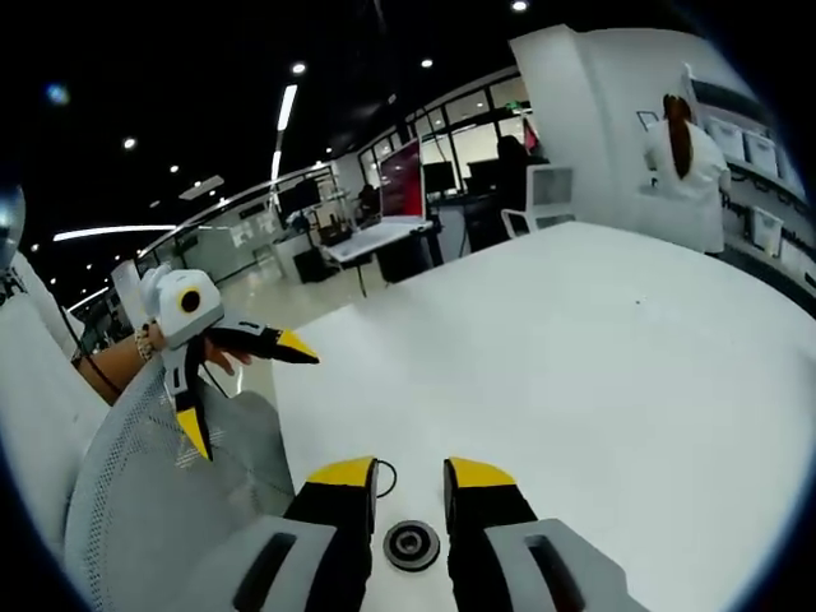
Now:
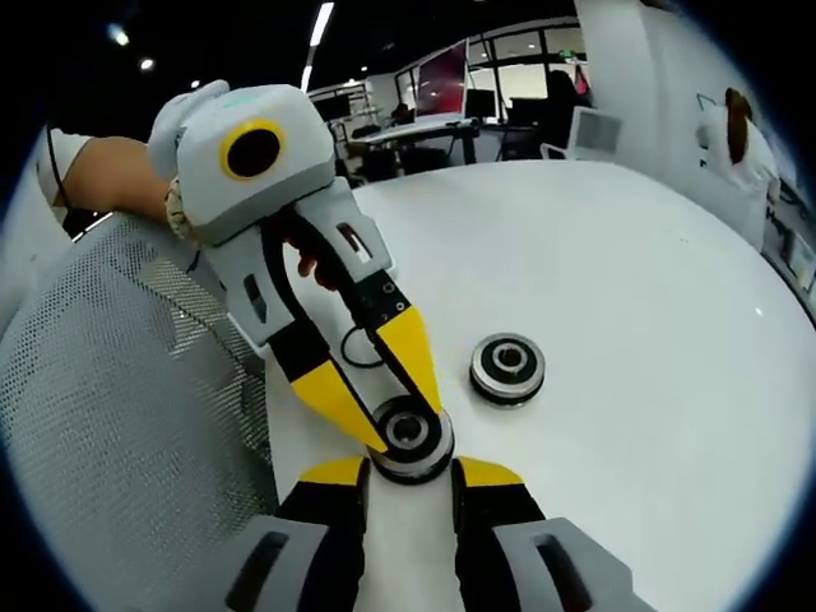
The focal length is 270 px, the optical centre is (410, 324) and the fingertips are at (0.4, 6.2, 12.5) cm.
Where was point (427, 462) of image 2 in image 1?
[424, 558]
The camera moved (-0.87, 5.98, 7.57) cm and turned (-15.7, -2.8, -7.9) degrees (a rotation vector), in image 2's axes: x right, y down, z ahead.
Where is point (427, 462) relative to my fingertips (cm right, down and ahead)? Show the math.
Match in image 1: (424, 558)
Lens distortion: too large to triangulate
Depth by eye ≈ 10.8 cm
Right of the camera ≈ 0.7 cm
Down from the camera ≈ 6.1 cm
From the fingertips = (right, down, depth) - fingertips = (0.7, 6.1, 10.8) - (0.4, 6.2, 12.5) = (0.3, -0.1, -1.7) cm
Between the fingers? yes
